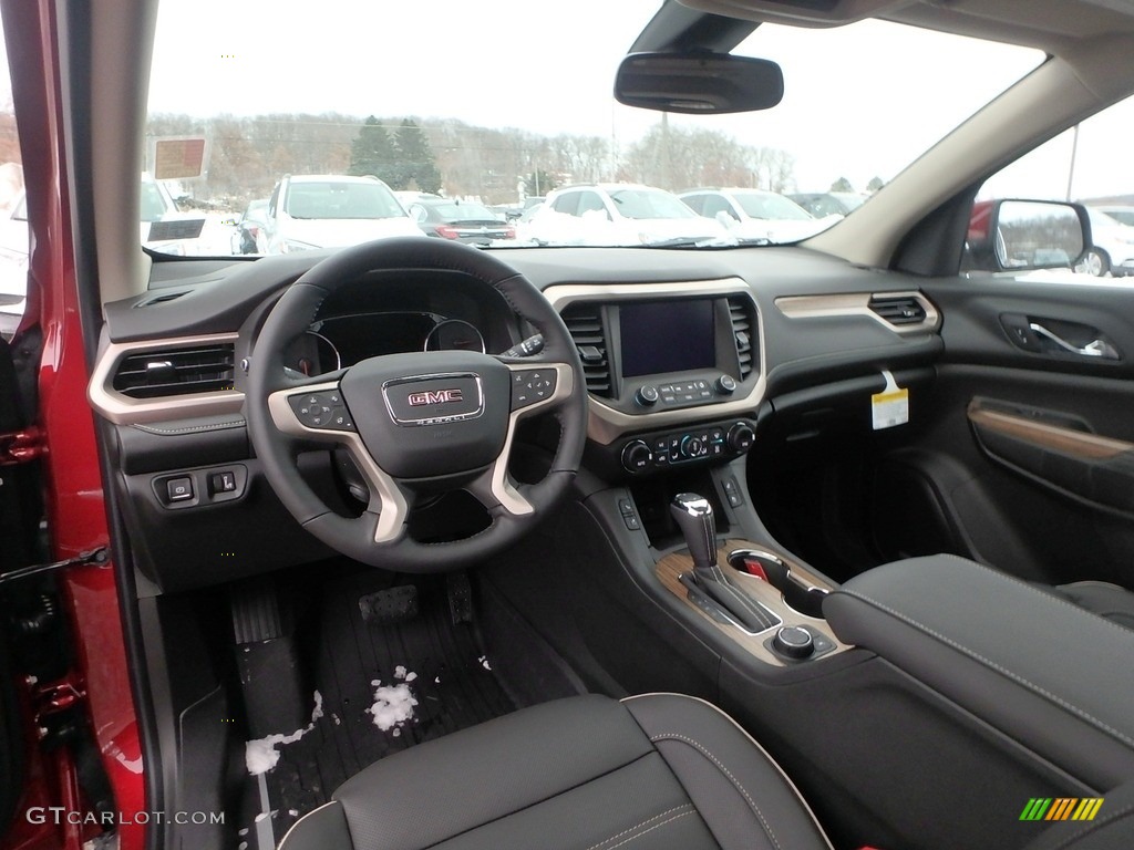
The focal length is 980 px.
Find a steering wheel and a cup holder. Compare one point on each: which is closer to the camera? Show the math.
Steering wheel: pixel (415, 414), depth ≈ 100.7 cm
Cup holder: pixel (781, 579), depth ≈ 128.6 cm
Compare the depths: 100.7 < 128.6
Answer: steering wheel
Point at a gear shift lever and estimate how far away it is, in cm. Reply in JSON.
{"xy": [708, 567], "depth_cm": 125.3}
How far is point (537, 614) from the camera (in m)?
1.503
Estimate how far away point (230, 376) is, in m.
1.157
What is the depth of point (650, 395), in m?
1.299
